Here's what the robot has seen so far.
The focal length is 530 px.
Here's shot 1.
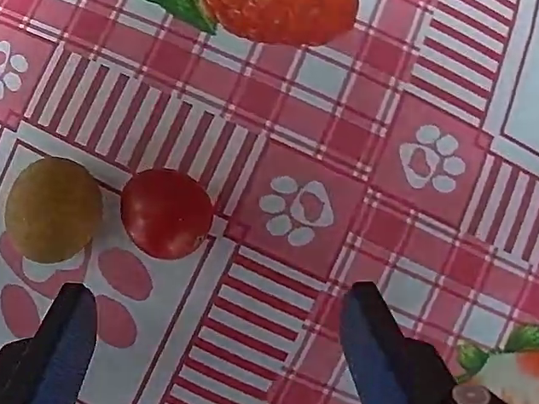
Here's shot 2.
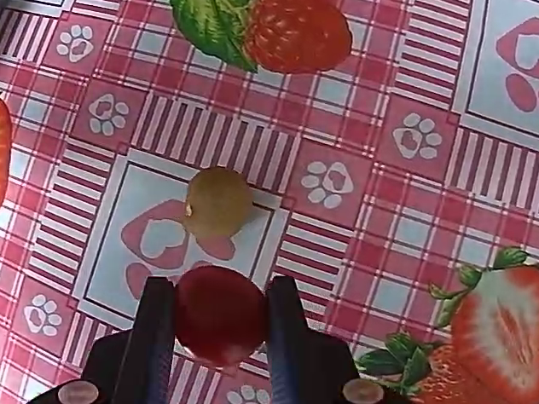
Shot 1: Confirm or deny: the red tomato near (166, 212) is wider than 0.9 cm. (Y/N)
Y
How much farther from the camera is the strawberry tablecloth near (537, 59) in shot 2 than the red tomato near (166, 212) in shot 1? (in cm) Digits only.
6.4
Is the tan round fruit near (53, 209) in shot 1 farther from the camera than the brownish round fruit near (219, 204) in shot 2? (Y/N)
N
